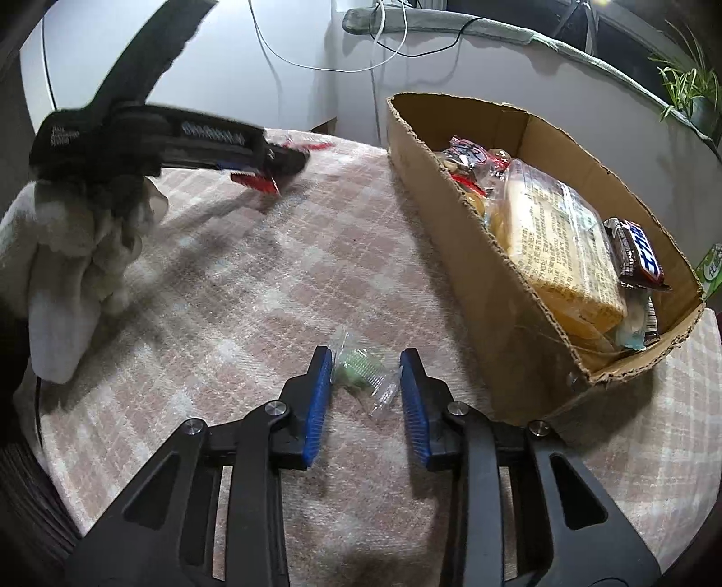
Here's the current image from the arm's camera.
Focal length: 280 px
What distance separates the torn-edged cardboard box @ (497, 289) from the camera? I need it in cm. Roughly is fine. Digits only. 9
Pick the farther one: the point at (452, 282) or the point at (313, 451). point at (452, 282)
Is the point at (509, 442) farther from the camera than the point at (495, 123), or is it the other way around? point at (495, 123)
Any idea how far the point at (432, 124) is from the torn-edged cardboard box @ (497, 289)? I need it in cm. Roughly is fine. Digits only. 21
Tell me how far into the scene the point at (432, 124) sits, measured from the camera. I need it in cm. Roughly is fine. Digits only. 23
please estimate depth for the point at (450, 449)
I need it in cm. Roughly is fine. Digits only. 6
